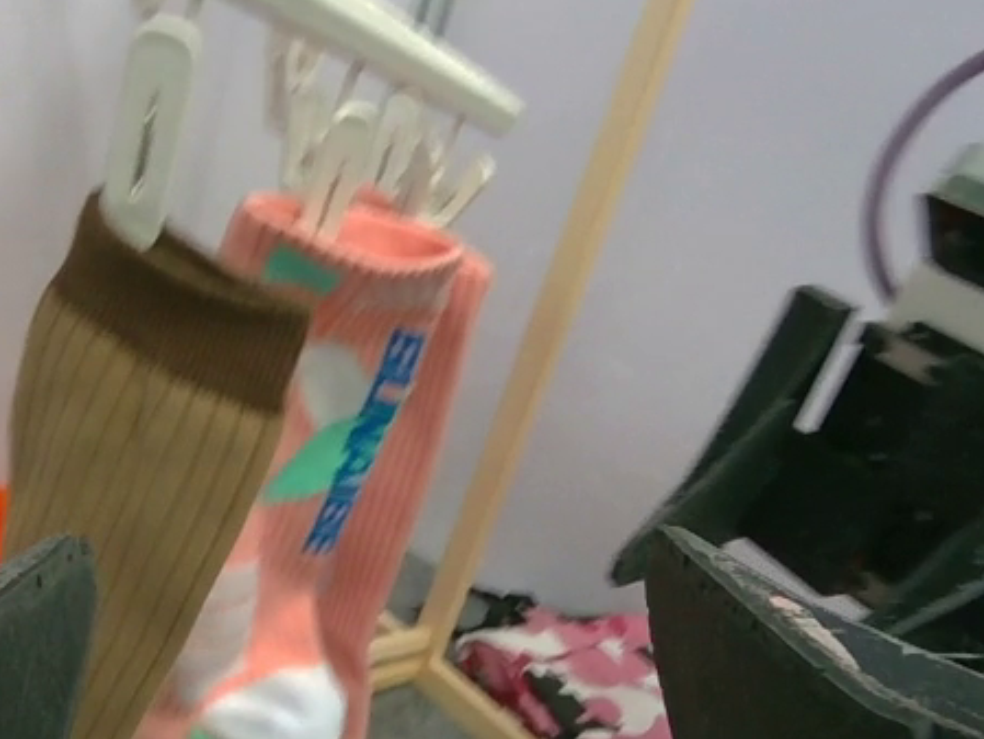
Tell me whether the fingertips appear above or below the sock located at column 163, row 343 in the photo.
In the photo, the fingertips are below the sock located at column 163, row 343.
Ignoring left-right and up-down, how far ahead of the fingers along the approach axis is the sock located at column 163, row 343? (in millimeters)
81 mm ahead.
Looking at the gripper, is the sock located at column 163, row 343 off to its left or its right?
It's left for the sock located at column 163, row 343.
